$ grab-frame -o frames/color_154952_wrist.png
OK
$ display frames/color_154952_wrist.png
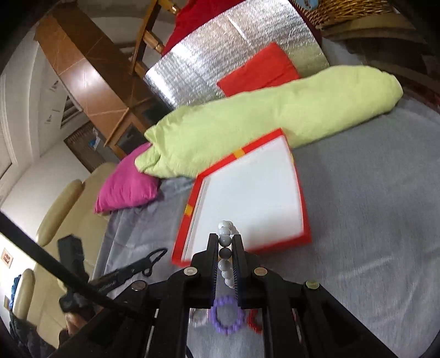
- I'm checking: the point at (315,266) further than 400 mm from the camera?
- No
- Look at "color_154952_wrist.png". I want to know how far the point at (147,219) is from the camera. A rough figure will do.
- ~619 mm
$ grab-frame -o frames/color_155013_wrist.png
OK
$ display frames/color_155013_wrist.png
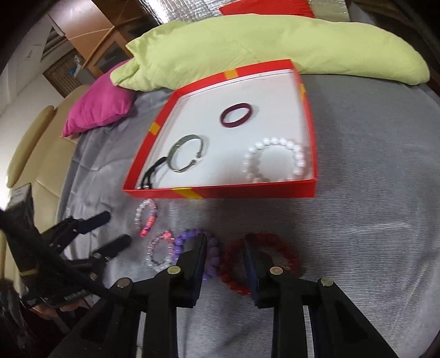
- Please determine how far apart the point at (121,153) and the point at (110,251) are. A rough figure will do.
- ~313 mm
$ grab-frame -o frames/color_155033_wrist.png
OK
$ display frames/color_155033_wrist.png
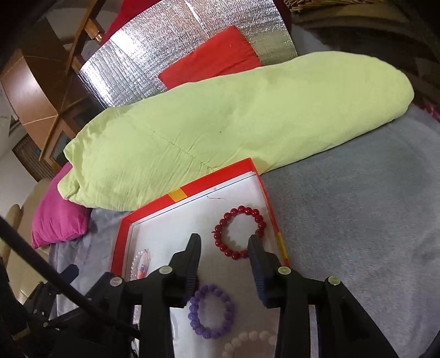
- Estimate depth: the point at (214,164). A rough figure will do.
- ~244 mm
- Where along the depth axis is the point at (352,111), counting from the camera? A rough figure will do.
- ~155 mm
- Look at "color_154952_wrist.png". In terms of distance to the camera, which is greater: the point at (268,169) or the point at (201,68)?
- The point at (201,68)
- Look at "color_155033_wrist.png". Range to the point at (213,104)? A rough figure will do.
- ~213 mm
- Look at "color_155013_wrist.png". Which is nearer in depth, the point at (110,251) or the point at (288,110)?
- The point at (110,251)
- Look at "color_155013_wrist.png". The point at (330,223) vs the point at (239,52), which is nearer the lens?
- The point at (330,223)
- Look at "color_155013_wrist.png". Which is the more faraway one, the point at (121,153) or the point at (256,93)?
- The point at (121,153)
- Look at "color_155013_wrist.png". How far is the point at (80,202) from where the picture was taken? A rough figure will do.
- ~395 mm
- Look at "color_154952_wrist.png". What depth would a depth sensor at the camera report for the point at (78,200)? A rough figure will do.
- ~742 mm
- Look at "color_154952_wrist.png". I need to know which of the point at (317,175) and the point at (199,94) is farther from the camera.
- The point at (199,94)
